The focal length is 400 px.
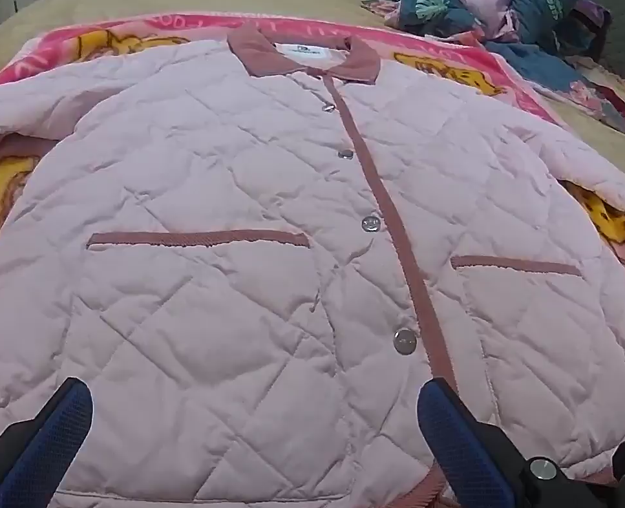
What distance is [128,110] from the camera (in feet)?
1.185

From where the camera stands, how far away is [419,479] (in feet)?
0.549

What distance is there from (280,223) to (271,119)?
0.541 feet

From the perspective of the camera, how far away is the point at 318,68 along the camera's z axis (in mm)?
504

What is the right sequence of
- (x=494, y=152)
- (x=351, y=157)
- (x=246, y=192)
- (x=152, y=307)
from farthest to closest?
(x=494, y=152), (x=351, y=157), (x=246, y=192), (x=152, y=307)

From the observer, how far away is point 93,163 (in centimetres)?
29.0

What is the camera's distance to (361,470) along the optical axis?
0.167m

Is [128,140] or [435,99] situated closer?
[128,140]

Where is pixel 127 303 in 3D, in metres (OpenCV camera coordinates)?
(-0.101, 0.027, 0.200)

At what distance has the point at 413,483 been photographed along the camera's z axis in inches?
6.53

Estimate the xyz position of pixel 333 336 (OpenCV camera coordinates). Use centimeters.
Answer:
(1.2, 4.4, 21.1)

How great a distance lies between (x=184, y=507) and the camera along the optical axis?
0.136 meters

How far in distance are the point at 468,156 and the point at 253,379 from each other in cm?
33.7

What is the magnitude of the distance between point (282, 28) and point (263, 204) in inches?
23.13

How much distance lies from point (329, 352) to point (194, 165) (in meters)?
0.196

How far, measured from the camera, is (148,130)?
0.344m

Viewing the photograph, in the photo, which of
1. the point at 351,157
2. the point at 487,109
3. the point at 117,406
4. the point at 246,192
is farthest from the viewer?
the point at 487,109

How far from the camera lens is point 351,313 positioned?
0.225 metres

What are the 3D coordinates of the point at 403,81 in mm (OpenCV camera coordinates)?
(137, -247, 528)

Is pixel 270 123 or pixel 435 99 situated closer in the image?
pixel 270 123

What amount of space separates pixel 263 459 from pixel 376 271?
13.7 centimetres

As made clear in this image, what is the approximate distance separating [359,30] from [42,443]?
3.038 ft
